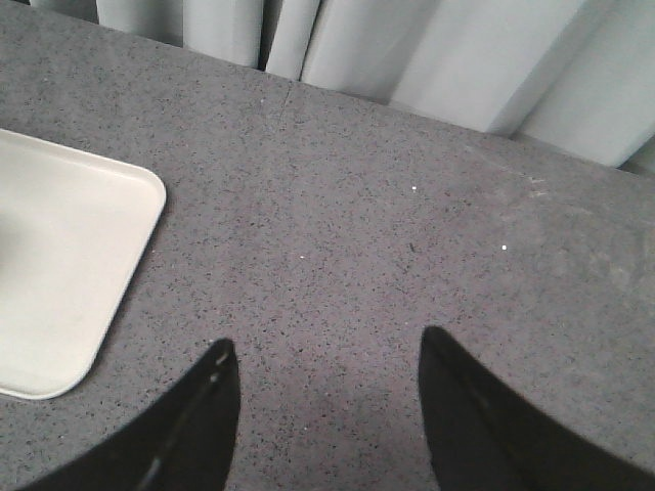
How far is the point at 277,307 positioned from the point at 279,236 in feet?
0.24

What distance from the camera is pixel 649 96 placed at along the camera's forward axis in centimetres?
55.2

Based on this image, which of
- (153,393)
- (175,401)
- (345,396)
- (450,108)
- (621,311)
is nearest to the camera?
(175,401)

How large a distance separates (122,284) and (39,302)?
63 millimetres

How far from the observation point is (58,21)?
1.891 feet

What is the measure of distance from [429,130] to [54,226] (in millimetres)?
411

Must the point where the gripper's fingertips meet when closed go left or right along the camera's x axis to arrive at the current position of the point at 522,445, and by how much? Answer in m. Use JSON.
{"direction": "right", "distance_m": 0.024}

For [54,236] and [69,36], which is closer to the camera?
[54,236]

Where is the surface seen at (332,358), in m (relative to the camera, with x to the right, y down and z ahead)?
(0.007, 0.107, 0.434)

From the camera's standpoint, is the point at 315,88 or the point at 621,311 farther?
the point at 315,88

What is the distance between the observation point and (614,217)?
1.925ft

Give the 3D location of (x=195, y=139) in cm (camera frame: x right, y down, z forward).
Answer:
(-13.4, -9.8, 52.7)

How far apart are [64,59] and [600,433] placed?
25.34 inches

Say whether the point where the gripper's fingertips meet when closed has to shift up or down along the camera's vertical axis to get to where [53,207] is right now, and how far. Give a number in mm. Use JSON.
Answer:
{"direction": "up", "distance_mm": 56}

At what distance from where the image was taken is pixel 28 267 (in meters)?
0.42

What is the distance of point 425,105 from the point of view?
2.073ft

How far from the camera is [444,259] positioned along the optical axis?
511 millimetres

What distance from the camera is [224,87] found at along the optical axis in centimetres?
57.3

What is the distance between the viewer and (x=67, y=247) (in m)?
0.44

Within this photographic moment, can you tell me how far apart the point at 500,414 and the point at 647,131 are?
629 mm

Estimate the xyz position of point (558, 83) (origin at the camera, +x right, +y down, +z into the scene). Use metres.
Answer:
(0.273, -0.176, 0.594)

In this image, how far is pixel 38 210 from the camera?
0.45 m

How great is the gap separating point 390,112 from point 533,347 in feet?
1.01

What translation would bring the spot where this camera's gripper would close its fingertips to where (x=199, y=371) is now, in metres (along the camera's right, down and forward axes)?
(-0.026, -0.006, -0.022)

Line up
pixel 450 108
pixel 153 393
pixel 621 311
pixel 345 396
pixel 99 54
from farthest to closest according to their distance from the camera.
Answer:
1. pixel 450 108
2. pixel 99 54
3. pixel 621 311
4. pixel 345 396
5. pixel 153 393

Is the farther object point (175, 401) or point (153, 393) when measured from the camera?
point (153, 393)

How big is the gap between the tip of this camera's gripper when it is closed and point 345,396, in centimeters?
32.1
